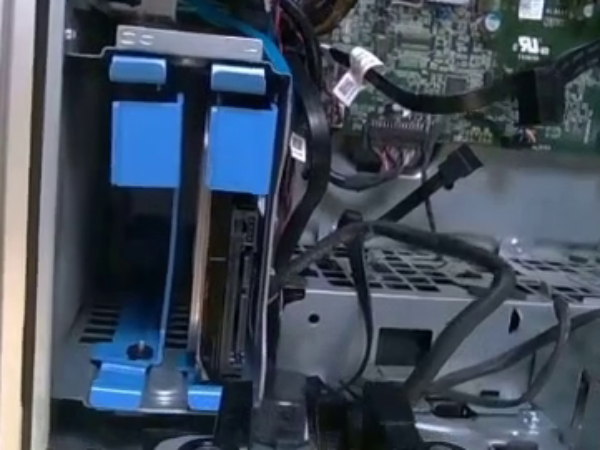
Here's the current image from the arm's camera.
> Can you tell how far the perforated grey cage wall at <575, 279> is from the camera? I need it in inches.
13.5in
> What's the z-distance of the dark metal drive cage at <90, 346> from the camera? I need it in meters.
0.250m
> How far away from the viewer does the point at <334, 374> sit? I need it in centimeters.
28.4cm
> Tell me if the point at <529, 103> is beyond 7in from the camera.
Yes
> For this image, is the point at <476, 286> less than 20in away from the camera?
Yes
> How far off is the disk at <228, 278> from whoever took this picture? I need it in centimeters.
21.6cm
